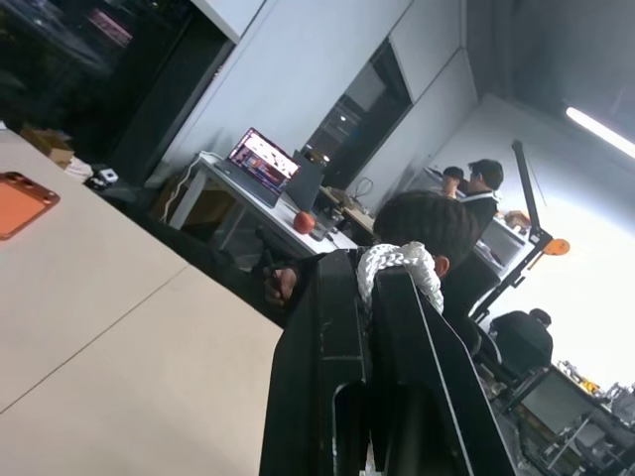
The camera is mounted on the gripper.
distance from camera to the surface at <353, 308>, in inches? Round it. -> Looks like 3in.
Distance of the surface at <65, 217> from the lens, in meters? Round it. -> Roughly 0.58m.
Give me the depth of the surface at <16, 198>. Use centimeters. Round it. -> That's 54cm.
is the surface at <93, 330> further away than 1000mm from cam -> Nope.
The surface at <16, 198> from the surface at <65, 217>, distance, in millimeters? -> About 65mm apart.
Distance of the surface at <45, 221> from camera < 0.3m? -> Nope.
